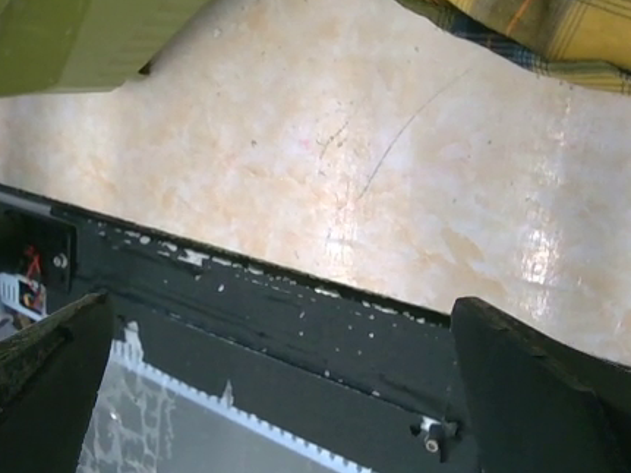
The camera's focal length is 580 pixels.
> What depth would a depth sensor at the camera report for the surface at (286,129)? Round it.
Approximately 16 inches.
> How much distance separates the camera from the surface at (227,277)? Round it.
About 18 inches.
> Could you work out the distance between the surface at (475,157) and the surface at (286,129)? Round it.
Close to 5 inches.
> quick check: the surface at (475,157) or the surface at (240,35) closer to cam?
Going with the surface at (475,157).
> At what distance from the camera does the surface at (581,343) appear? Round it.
It's 12 inches away.
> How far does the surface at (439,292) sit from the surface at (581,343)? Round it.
Roughly 3 inches.
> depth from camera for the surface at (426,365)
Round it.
Approximately 14 inches.
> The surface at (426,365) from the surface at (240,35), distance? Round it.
Best guess: 10 inches.
